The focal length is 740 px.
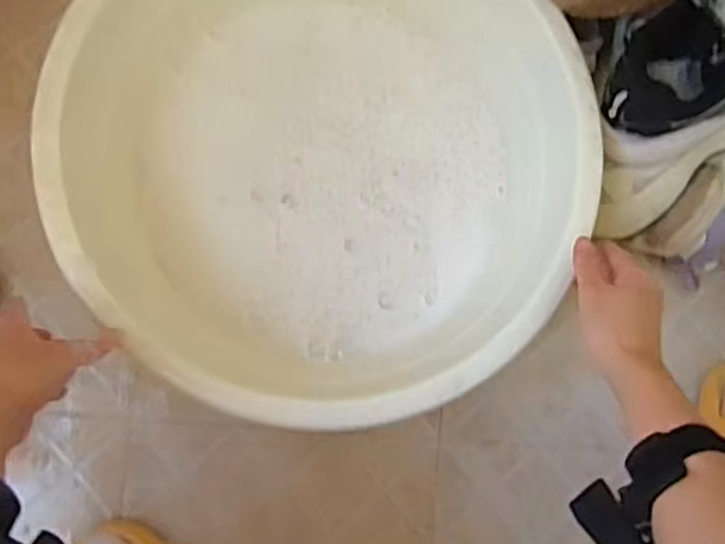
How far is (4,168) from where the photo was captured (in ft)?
2.42

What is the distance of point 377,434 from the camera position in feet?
2.41

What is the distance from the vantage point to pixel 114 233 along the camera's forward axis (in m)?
0.64

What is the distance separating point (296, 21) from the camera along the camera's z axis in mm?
683

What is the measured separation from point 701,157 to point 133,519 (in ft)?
2.07

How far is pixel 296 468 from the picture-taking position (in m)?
0.73

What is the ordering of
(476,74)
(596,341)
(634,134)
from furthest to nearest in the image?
1. (476,74)
2. (634,134)
3. (596,341)

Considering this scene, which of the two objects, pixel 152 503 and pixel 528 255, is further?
pixel 152 503

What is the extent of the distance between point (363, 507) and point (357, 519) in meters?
0.01

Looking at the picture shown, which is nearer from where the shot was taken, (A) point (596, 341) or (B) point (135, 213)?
(A) point (596, 341)

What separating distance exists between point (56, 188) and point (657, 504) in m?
0.48

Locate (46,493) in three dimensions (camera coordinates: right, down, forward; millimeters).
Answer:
(-289, 204, 687)

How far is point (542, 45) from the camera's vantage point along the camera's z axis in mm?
623

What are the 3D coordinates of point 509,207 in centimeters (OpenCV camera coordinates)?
(13.9, -6.1, 69.4)

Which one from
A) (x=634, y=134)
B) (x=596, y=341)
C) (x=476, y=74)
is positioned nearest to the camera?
(x=596, y=341)

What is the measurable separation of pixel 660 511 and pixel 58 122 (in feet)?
1.65

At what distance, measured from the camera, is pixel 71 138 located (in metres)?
0.59

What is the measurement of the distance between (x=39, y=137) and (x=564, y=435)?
54.6 cm

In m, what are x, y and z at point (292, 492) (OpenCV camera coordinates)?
(-0.068, 0.217, 0.726)

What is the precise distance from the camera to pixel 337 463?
0.73 m

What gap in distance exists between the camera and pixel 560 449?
28.74 inches

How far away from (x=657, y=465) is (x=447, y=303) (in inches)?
11.67

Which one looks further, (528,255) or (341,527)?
(341,527)
